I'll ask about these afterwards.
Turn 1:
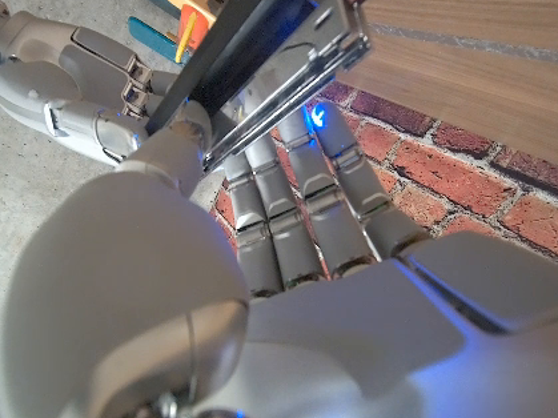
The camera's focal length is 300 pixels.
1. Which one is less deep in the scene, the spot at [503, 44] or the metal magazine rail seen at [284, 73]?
The metal magazine rail seen at [284, 73]
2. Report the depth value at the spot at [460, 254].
7.2 cm
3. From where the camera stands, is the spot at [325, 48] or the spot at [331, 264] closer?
The spot at [325, 48]
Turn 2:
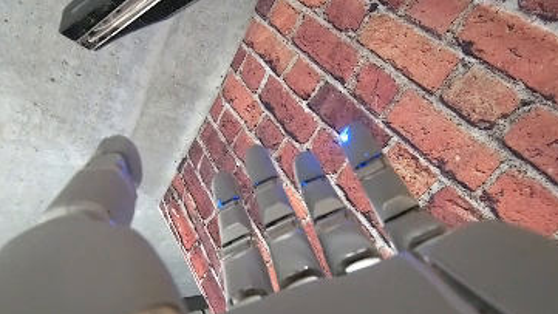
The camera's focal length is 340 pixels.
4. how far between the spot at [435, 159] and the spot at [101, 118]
77.8 cm
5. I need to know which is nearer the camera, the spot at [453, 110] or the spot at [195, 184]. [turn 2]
The spot at [453, 110]
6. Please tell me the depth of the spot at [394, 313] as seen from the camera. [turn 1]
6.3 cm
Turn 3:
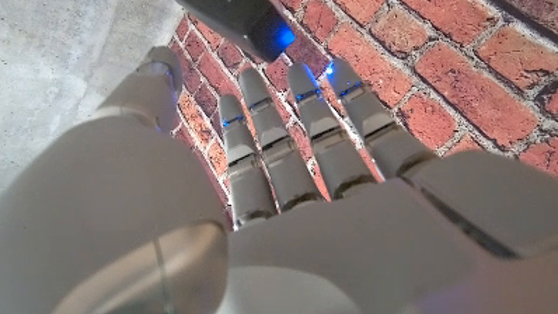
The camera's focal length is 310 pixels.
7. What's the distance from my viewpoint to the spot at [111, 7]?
79.9 cm
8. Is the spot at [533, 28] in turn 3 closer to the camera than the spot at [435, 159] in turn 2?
Yep
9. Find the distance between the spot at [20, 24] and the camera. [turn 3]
69.2 cm
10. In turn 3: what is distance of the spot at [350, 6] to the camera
60.4 cm
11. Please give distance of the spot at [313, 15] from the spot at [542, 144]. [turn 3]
42.6 cm
